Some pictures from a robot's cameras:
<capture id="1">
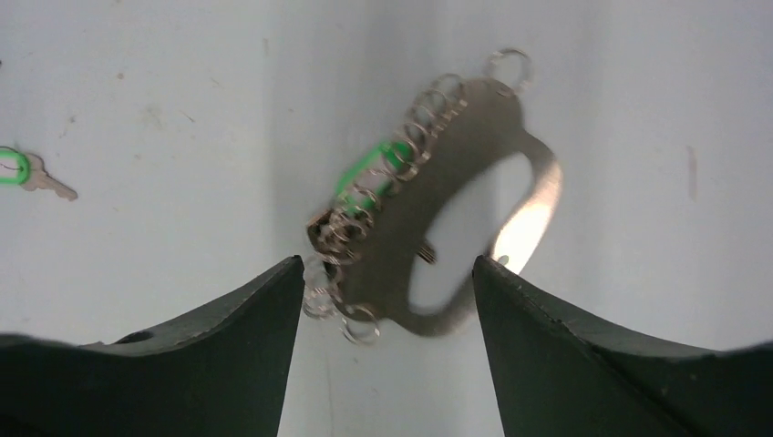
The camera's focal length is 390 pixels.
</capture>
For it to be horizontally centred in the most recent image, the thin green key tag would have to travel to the right.
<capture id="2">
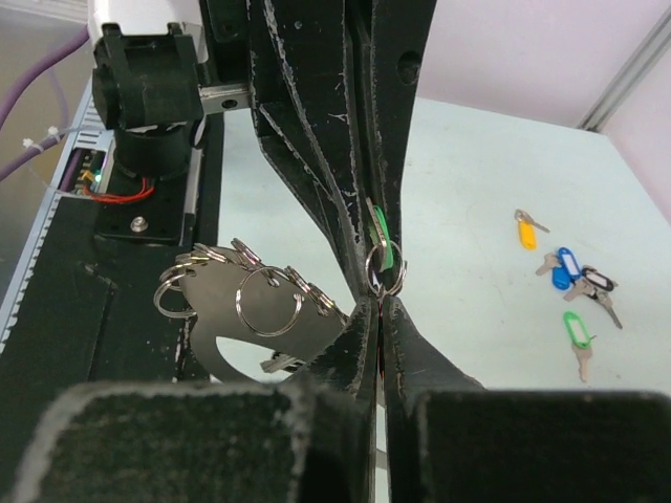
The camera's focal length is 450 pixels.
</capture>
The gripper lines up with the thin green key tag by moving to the right.
